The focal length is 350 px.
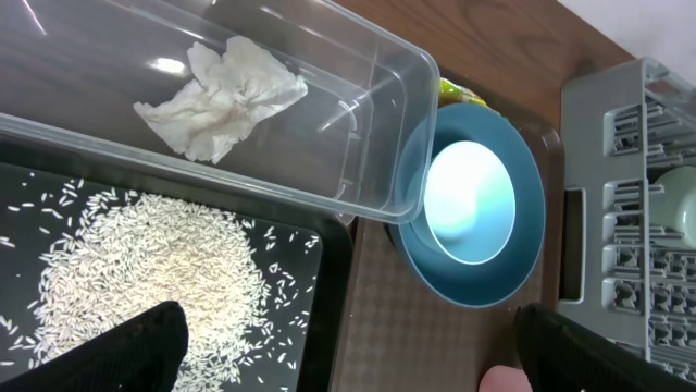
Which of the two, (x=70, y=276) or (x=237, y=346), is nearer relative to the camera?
(x=70, y=276)

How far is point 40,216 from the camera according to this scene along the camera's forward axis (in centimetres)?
23.0

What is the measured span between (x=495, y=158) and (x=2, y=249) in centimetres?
39.9

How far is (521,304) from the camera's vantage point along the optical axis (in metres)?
0.43

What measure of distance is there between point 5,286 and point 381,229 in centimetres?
28.2

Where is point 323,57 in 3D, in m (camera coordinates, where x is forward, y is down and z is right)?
(0.293, -0.116, -0.023)

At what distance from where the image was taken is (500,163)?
1.189 feet

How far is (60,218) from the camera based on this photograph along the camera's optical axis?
235 millimetres

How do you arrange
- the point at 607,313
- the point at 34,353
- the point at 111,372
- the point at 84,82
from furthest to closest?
the point at 607,313 > the point at 84,82 > the point at 34,353 > the point at 111,372

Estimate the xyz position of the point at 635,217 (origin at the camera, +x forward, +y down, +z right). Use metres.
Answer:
(0.411, 0.024, 0.336)

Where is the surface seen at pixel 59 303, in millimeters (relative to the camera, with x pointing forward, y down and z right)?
(230, 70, -192)

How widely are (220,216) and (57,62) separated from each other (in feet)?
0.50

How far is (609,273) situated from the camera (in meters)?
0.43

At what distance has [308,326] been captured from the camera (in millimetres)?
308

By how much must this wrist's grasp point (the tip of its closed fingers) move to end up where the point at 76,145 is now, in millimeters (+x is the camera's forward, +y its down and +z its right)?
(66, -58, -125)

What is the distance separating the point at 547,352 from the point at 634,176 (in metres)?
0.45

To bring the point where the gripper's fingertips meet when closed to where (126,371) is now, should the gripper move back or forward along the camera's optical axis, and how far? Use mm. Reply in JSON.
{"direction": "back", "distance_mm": 24}

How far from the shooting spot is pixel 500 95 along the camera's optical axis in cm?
45.5

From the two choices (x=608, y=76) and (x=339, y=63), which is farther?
(x=608, y=76)

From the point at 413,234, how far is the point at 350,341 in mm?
118

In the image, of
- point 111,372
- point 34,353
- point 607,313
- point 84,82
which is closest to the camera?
point 111,372

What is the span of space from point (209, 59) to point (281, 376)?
0.877 ft

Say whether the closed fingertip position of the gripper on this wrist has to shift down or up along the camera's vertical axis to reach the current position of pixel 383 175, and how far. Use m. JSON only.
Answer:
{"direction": "up", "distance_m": 0.051}

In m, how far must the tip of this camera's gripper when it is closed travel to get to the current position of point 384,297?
0.26

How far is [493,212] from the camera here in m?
0.38

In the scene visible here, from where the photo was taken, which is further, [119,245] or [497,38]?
[497,38]

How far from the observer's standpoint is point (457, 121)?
1.208ft
